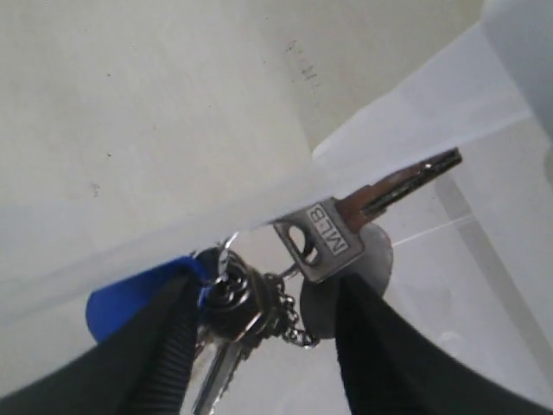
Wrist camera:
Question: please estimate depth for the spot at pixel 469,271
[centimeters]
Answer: 30.7 centimeters

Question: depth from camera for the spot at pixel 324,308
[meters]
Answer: 0.135 meters

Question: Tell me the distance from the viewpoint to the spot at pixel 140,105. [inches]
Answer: 11.3 inches

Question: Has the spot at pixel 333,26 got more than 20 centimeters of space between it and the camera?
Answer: Yep

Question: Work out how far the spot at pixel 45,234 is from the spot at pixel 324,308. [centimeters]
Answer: 21.6 centimeters

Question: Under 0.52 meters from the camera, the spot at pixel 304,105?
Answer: Yep

